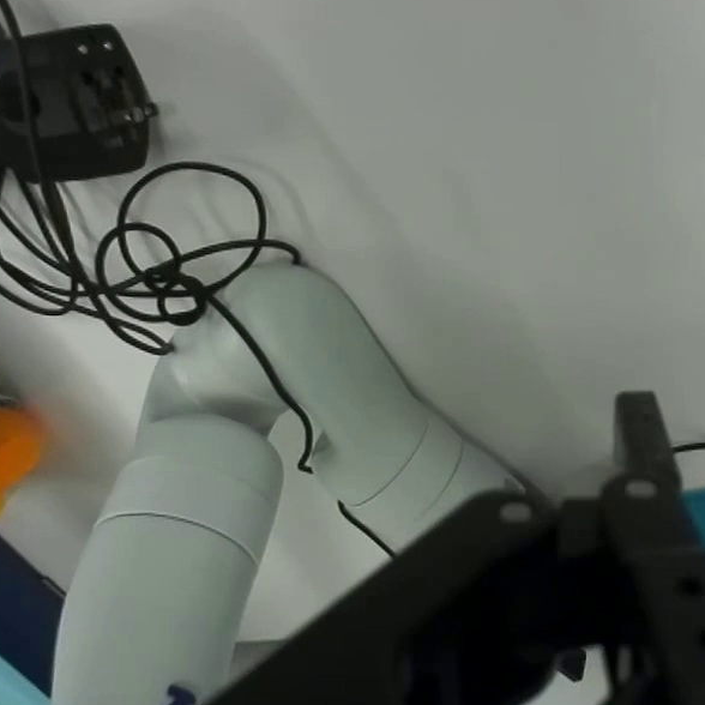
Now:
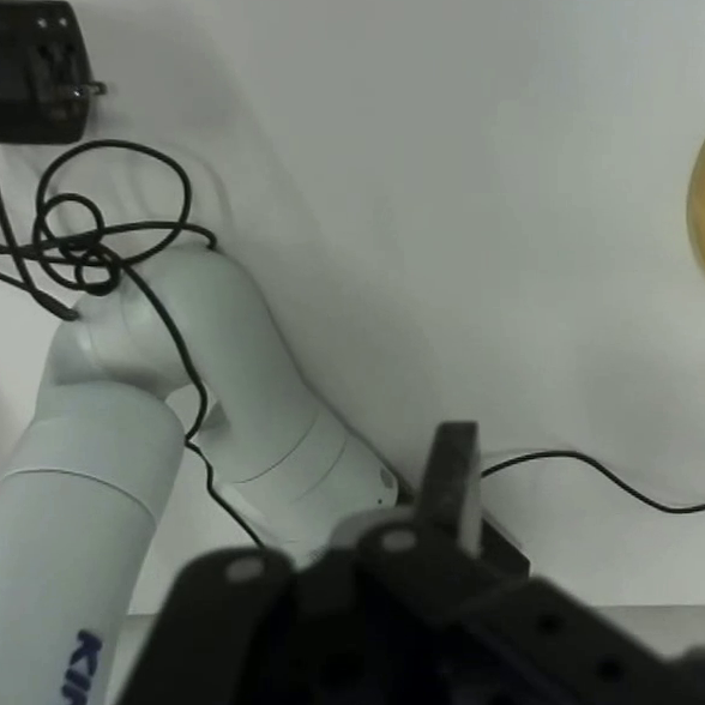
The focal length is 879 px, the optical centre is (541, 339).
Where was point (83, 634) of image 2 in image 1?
[174, 689]
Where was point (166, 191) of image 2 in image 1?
[241, 208]
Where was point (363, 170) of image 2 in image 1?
[434, 156]
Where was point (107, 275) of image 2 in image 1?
[193, 303]
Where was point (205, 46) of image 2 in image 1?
[250, 46]
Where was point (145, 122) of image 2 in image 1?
[212, 138]
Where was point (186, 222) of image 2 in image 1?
[264, 238]
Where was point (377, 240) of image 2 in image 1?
[461, 231]
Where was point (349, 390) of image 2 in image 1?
[461, 396]
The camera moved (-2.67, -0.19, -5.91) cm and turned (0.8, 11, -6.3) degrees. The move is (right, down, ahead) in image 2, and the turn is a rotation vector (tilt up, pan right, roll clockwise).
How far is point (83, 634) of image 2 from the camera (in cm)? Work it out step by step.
In image 1: (174, 689)
Lens distortion: small
Without the rotation = (174, 689) rotated by (-0.8, -11, 6.3) degrees = (-91, 687)
Disparity in x = -91 - 83 = -174 px
Pixels from centre = -91 - 541 = -632 px
Depth = (focal length × move right - pixels from centre × move ahead) / disparity = (879 × (-2.67) - (-632) × (-5.91)) / (-174) = (-2346.93 - 3735.12) / (-174) = -6082.05 / (-174) = 35.0 cm
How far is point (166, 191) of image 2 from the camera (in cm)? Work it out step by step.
In image 1: (241, 208)
Lens distortion: small
Without the rotation = (241, 208) rotated by (-0.8, -11, 6.3) degrees = (56, 165)
Disparity in x = 56 - 166 = -110 px
Pixels from centre = 56 - 541 = -485 px
Depth = (focal length × move right - pixels from centre × move ahead) / disparity = (879 × (-2.67) - (-485) × (-5.91)) / (-110) = (-2346.93 - 2866.35) / (-110) = -5213.28 / (-110) = 47.4 cm
